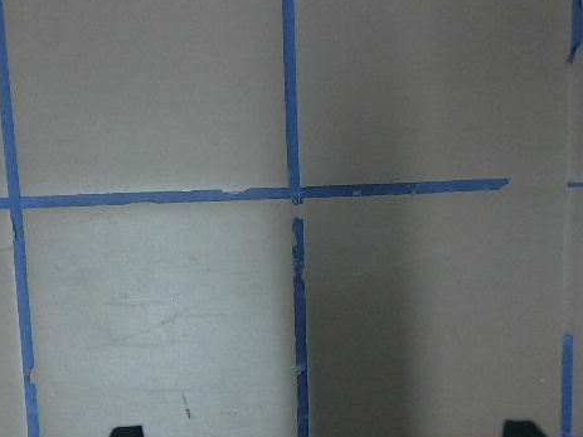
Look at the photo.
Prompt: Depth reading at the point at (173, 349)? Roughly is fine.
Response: 51 cm

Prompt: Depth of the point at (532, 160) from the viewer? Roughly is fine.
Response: 51 cm

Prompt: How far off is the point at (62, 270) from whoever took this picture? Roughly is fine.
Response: 50 cm

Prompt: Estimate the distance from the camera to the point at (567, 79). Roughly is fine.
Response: 51 cm

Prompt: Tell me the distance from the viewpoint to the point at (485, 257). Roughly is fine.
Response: 52 cm

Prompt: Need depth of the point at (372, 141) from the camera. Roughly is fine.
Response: 50 cm

